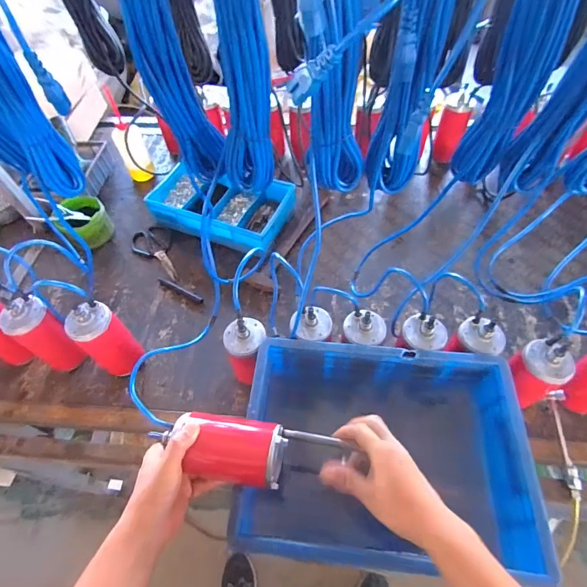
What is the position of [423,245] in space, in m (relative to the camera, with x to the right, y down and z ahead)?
(0.332, -0.122, 0.920)

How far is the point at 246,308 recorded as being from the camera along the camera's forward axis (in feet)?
2.659

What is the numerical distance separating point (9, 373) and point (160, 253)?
0.399 meters

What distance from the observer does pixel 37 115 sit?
18.95 inches

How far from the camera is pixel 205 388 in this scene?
754mm

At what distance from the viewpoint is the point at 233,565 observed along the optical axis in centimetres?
116.6

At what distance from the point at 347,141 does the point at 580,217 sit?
77.8 cm

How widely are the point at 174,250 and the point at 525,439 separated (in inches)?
31.78

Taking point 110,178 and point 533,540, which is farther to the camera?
point 110,178

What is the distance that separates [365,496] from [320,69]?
1.459 feet

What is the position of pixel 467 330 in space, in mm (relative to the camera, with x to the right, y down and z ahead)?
(295, 62, 611)

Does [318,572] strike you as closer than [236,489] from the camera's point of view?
No

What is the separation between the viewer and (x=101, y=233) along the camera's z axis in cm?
90.9

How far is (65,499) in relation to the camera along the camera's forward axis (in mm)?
1325

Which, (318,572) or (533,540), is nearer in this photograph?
(533,540)

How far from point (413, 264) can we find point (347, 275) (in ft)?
0.645

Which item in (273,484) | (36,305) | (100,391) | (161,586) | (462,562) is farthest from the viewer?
(161,586)

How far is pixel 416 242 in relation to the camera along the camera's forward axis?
0.905 meters

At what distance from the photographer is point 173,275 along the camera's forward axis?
2.833 feet

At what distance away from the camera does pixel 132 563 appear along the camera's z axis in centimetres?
38.7

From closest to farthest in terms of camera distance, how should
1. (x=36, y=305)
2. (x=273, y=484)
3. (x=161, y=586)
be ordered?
(x=273, y=484) → (x=36, y=305) → (x=161, y=586)

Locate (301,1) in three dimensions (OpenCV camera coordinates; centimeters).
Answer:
(0.7, -24.2, 29.9)

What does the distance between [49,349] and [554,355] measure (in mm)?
893
